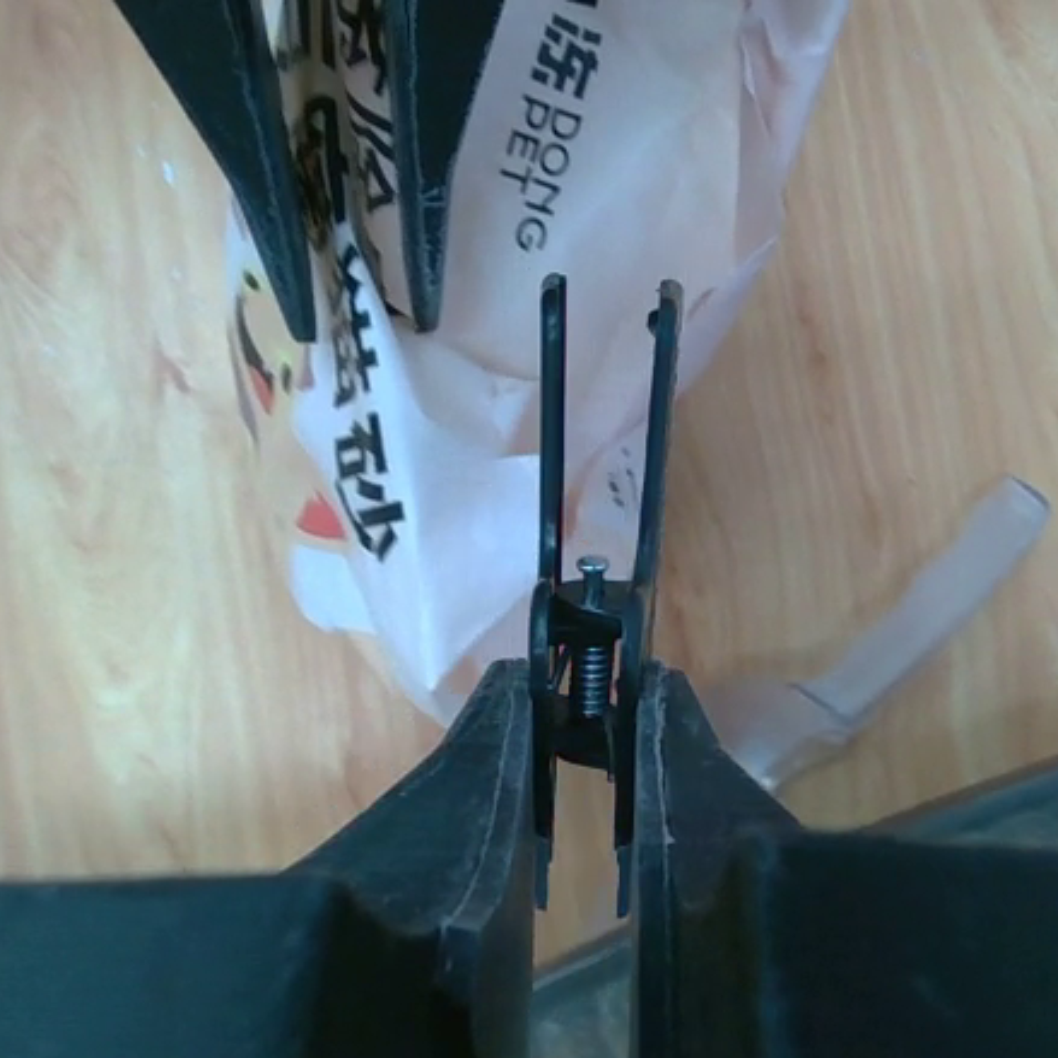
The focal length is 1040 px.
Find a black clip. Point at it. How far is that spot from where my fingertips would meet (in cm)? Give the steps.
Where the fingertips would meet: at (536, 698), depth: about 14.9 cm
Black clip: at (591, 613), depth: about 13.8 cm
Ahead = object depth - fingertip depth = 13.8 - 14.9 = -1.1 cm
Right of the fingertips: about 0.8 cm
Down from the fingertips: about -1.3 cm
Total distance = sqrt(ahead^2 + right^2 + down^2) = sqrt((-1.1)^2 + 0.8^2 + (-1.3)^2) = 1.9 cm
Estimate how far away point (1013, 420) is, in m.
0.39
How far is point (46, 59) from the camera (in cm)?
38.1
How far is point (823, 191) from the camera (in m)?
0.39
